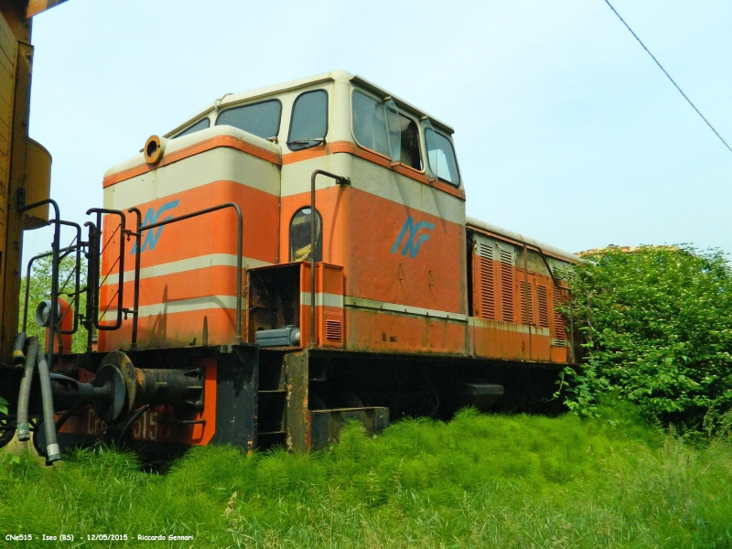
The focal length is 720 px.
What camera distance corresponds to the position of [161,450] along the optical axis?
5637 millimetres

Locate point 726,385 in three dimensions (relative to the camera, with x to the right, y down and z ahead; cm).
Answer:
(441, 136, 873)

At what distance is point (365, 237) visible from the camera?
6.36 meters

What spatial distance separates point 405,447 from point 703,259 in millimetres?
6435

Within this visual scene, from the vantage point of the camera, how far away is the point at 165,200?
656cm

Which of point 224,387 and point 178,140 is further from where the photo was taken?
point 178,140

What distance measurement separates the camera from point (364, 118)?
655 centimetres

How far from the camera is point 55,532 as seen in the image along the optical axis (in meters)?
3.63

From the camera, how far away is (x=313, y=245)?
550 cm

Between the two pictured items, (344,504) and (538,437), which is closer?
(344,504)

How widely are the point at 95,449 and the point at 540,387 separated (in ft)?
19.7

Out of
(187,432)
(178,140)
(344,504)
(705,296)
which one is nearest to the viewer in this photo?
(344,504)

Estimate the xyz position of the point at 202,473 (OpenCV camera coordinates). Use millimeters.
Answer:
(-1071, 1305, 4691)

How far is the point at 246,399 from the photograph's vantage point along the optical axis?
5.15 meters

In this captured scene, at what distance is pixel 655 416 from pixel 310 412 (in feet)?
16.4

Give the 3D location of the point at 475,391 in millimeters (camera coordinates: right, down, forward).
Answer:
(1164, 1242, 7621)

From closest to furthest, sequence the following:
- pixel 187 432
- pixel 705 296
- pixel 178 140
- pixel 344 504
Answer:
1. pixel 344 504
2. pixel 187 432
3. pixel 178 140
4. pixel 705 296

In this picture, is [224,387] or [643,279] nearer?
[224,387]

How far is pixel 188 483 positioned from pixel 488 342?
452 cm

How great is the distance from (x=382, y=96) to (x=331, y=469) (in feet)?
11.7

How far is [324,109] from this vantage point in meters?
6.39

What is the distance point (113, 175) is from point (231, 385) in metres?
3.03

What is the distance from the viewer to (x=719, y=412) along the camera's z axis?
360 inches
